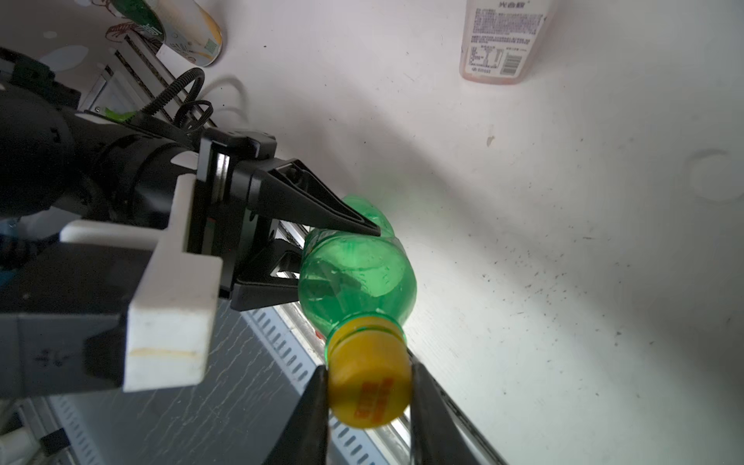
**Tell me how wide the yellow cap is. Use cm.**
Something like 2.7 cm.

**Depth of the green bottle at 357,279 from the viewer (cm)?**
Maybe 12.0 cm.

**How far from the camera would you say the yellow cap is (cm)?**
The camera is 8.3 cm from the yellow cap.

